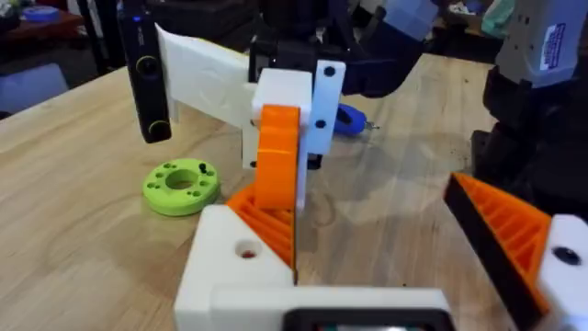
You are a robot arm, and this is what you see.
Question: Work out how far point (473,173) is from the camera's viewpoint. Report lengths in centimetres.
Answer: 46.8 centimetres

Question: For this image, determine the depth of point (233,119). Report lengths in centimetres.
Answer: 27.2 centimetres

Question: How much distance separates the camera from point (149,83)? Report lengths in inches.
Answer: 11.2 inches

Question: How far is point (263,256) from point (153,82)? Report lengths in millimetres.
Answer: 220 millimetres

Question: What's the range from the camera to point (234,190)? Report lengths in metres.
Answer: 0.424 metres

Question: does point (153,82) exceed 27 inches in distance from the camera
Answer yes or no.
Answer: no

